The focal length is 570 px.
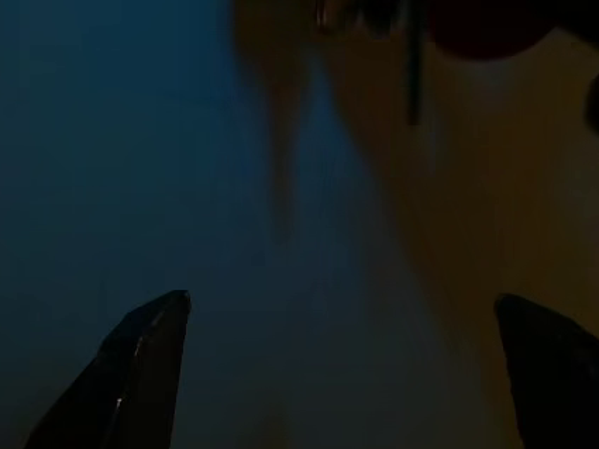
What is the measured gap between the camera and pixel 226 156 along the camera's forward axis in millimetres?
166

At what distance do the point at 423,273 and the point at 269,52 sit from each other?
3.85 inches

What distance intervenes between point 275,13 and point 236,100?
28mm

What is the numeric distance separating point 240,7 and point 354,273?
94mm

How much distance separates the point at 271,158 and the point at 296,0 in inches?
1.84

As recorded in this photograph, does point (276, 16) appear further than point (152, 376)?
Yes

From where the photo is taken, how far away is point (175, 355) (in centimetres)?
10.0

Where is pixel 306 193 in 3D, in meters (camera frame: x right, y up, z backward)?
(0.002, 0.010, -0.182)

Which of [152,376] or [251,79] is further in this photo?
[251,79]

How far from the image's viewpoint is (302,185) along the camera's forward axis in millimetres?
181

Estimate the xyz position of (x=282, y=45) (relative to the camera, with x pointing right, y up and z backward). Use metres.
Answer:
(-0.005, 0.053, -0.169)

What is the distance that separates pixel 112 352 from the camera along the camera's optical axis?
0.269 feet

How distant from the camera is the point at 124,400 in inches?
2.92

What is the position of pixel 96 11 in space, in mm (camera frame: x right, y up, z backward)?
(-50, 52, -140)

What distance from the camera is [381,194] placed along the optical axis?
0.20m

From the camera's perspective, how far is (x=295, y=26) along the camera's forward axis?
169 millimetres

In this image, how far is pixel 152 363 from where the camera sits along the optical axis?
0.283ft

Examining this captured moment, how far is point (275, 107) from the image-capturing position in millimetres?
171

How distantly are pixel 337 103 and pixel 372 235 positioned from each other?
48mm

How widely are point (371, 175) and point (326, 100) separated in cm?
3.0
